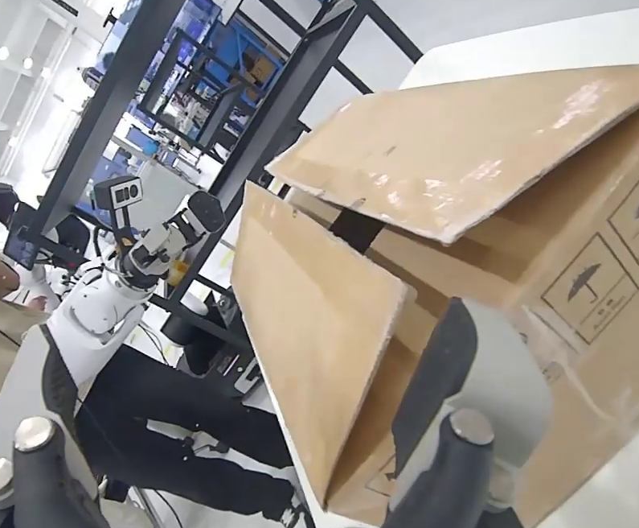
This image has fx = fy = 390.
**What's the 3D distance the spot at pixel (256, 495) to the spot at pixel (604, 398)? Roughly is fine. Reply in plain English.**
It comes to 109cm.

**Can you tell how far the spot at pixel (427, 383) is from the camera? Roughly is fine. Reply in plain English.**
9cm, roughly.

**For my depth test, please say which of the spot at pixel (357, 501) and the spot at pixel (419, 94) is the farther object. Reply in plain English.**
The spot at pixel (419, 94) is the farther one.

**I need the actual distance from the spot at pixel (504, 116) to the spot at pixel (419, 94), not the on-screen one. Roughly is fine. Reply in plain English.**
Around 11cm.

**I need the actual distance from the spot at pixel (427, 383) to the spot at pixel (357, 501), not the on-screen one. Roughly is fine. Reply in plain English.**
13cm or so.

